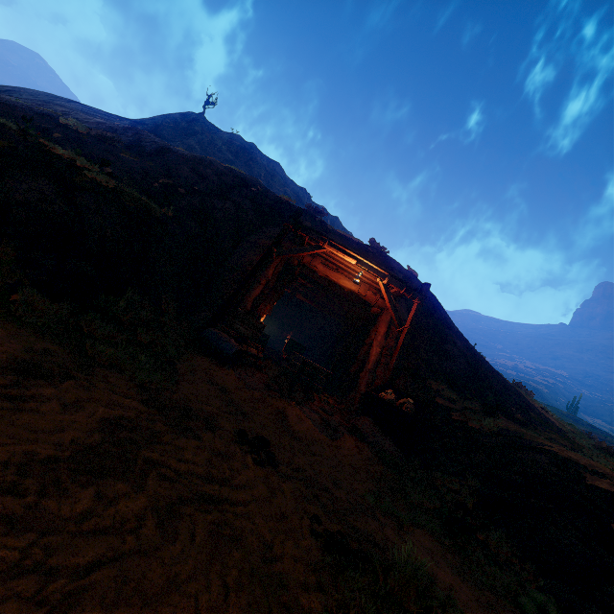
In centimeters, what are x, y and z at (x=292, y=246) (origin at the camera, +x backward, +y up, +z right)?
(-1174, 233, -57)

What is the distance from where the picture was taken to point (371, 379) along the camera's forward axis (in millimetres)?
10180

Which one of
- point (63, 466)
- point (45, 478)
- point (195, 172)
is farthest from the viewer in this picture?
point (195, 172)

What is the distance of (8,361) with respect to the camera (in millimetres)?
2736

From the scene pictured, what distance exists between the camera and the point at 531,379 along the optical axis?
79438 mm

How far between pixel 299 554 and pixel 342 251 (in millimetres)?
8186

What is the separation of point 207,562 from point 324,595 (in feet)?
2.82

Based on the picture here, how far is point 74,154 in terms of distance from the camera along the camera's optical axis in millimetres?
7160

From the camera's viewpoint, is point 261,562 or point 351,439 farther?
point 351,439

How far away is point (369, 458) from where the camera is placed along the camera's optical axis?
651 centimetres

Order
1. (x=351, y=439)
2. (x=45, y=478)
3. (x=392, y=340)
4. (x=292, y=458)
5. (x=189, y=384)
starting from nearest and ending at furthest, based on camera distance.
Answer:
(x=45, y=478), (x=292, y=458), (x=189, y=384), (x=351, y=439), (x=392, y=340)

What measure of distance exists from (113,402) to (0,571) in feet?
6.49

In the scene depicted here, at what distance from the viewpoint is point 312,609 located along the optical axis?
1.91 meters

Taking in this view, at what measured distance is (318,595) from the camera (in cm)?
204

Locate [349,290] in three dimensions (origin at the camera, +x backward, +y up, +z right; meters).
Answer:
(-11.94, 0.65, 1.66)

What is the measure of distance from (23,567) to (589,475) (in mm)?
8529

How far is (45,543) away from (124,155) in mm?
14434

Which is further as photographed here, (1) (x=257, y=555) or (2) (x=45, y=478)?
(1) (x=257, y=555)

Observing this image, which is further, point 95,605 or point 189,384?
point 189,384

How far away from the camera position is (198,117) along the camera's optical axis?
125 ft

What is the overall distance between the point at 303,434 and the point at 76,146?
12.5 m

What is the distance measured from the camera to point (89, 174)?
22.9ft

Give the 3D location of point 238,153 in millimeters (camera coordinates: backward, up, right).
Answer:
(-38062, 19091, -8505)
